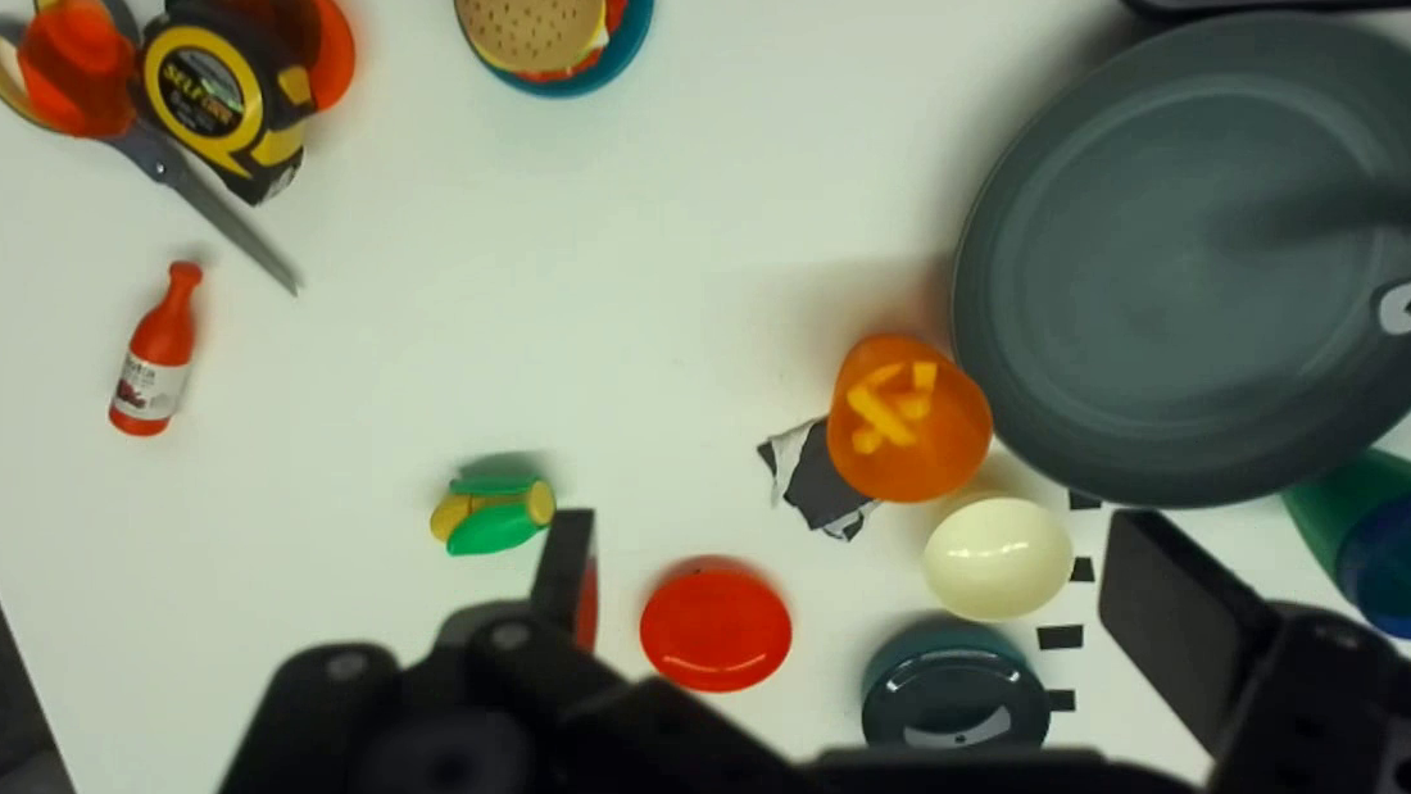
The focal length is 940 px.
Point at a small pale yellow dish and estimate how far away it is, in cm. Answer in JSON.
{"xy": [997, 561], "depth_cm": 57.1}
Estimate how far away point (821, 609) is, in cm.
60.3
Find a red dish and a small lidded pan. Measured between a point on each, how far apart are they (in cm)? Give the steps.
Red dish: pixel (717, 629), depth ≈ 60.7 cm
Small lidded pan: pixel (956, 693), depth ≈ 58.2 cm
Gap in the image plane ≈ 15.0 cm
Depth gap = 60.7 − 58.2 = 2.5 cm
Straight-line distance = √(gap in the image plane² + depth gap²) = √(15.0² + 2.5²) = 15.2 cm
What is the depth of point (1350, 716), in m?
0.092
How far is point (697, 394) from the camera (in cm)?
54.4
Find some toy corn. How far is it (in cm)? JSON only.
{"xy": [494, 516], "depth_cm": 54.1}
